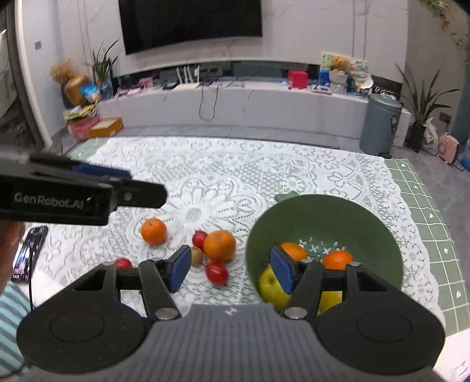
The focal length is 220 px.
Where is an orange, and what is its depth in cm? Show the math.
Pixel: (219, 243)
Edge pixels: (203, 244), (235, 247)
Size in the image = sqrt((235 - 203)^2 + (247 - 244)^2) = 32 px
True size: about 4.4 cm
Depth = focal length * true size / size in the image = 220 * 4.4 / 32 = 30.3 cm
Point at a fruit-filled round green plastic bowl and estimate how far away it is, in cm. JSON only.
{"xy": [327, 223], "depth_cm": 31.0}
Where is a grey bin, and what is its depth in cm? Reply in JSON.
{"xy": [384, 112], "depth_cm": 105.9}
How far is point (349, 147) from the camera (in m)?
1.381
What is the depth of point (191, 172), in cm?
49.9
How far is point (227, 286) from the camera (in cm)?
28.9
